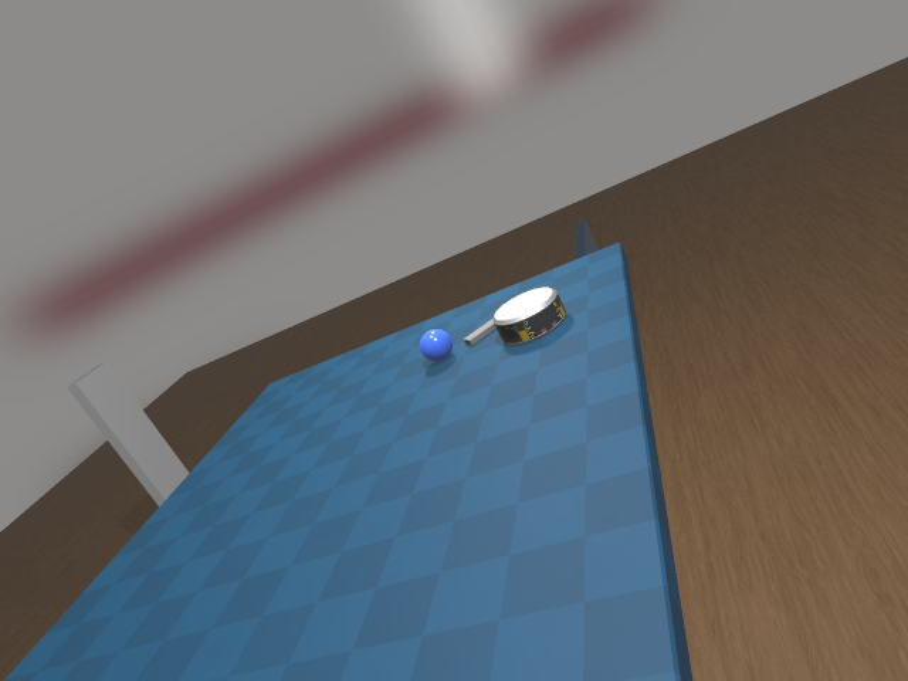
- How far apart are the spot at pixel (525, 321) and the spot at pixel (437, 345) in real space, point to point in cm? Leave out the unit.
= 13.0
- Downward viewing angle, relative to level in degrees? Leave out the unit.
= 18
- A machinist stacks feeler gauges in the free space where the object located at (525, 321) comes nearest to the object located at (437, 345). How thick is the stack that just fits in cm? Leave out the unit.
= 6.8
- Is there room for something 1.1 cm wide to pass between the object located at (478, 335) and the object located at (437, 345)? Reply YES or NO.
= YES
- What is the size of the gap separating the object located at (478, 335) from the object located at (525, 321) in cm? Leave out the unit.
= 3.2
